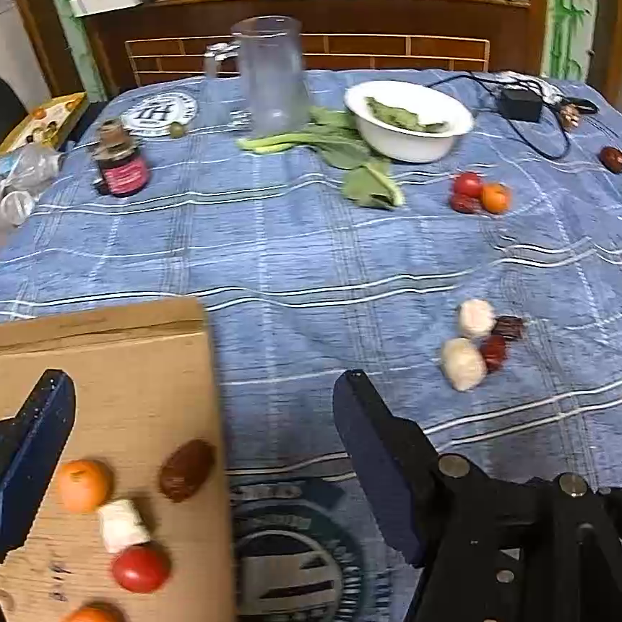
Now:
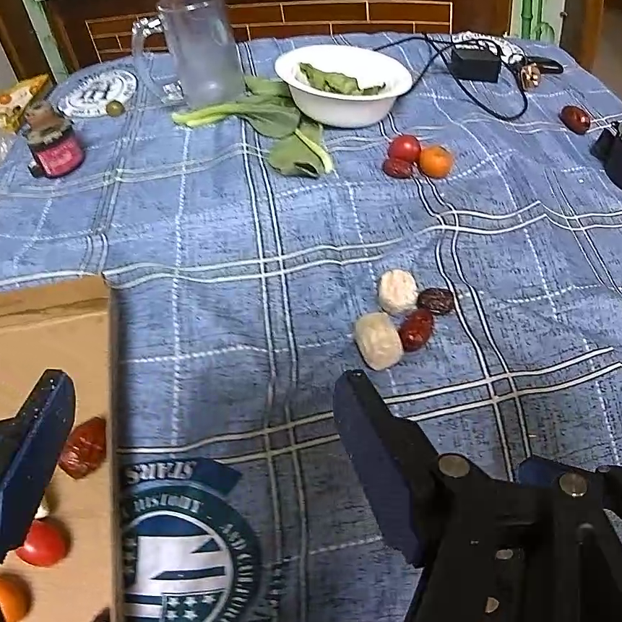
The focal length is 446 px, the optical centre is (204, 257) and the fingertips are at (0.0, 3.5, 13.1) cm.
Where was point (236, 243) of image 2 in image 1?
[320, 270]
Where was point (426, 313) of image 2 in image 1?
[500, 339]
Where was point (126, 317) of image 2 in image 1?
[215, 340]
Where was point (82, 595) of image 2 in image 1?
[187, 619]
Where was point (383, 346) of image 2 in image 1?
[469, 368]
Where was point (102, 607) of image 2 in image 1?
out of view
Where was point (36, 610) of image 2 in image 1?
out of view
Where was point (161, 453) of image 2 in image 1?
[263, 474]
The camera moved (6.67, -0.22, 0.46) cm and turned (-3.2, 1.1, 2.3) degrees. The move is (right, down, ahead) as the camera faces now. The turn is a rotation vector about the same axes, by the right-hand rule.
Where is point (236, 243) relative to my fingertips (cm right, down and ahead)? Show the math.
Match in image 1: (320, 270)
Lens distortion: small
Without the rotation = (320, 270) rotated by (3.2, -1.1, -2.3) degrees = (311, 241)
Shift in x = 311 - 236 = 75 px
Pixels from centre = 311 - 204 = 107 px
Depth = (focal length × move right - pixels from centre × move ahead) / shift = (446 × 6.67 - 107 × 0.46) / 75 = (2974.82 - 49.22) / 75 = 2925.6 / 75 = 39.0 cm
Right of the camera = (x - centre x) × depth / focal length = (236 - 204) × 39.0 / 446 = 2.8 cm
Down from the camera = (y - centre y) × depth / focal length = (243 - 257) × 39.0 / 446 = -1.2 cm
From the fingertips = (right, down, depth) - fingertips = (2.8, -1.2, 39.0) - (0.0, 3.5, 13.1) = (2.8, -4.7, 25.9) cm
If I closed now, would that point be between the fingertips? no
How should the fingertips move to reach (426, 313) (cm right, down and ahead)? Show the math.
Match in image 1: (500, 339)
Lens distortion: too large to triangulate
Depth ≈ 27.8 cm
Right of the camera ≈ 15.3 cm
Down from the camera ≈ 3.9 cm
From the fingertips = (right, down, depth) - fingertips = (15.3, 3.9, 27.8) - (0.0, 3.5, 13.1) = (15.3, 0.4, 14.7) cm
If I closed now, would that point be between the fingertips? no
